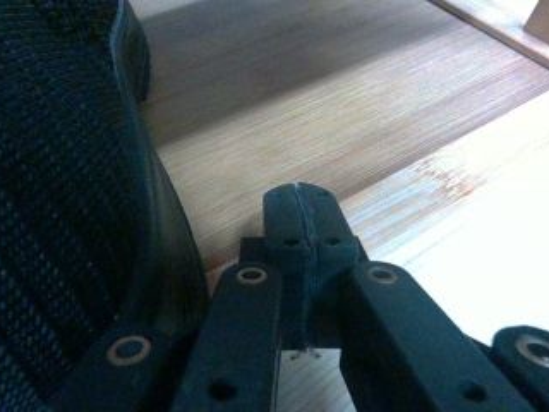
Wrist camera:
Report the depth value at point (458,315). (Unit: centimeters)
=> It's about 10.9 centimeters away.
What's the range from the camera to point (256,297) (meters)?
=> It's roughly 0.066 meters from the lens.
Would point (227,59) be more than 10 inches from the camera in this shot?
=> No.
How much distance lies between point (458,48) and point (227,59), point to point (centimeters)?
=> About 11.0 centimeters apart.
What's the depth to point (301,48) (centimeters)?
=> Maybe 18.1 centimeters.
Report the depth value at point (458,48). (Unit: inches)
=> 7.0 inches or so.
